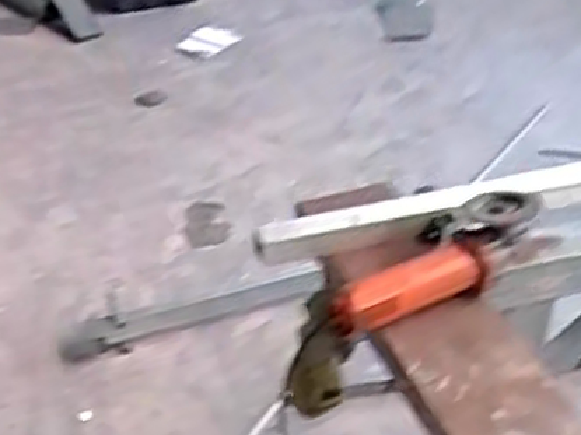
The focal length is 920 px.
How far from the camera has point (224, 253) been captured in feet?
7.30

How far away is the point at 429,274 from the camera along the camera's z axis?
3.654 ft

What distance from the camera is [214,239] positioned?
2252mm

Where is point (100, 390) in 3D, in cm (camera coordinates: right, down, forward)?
(-40.2, 36.6, 189.8)

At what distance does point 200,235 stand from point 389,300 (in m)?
1.20

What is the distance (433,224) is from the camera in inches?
48.45

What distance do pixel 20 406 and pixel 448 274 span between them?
3.464 ft

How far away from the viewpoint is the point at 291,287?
2.08 m

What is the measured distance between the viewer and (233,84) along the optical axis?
2901 mm

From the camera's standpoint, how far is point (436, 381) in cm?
103.4

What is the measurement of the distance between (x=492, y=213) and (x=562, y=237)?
0.21 meters

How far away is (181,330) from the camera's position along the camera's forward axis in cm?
200.2

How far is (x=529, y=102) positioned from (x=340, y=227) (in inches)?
68.31

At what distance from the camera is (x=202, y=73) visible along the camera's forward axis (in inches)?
115.55

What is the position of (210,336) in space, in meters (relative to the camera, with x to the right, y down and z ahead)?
(-0.176, 0.261, 2.001)

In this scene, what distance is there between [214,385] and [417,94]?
1265mm

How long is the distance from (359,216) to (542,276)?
28.9 centimetres

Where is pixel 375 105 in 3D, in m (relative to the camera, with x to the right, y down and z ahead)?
(0.263, -0.346, 2.945)
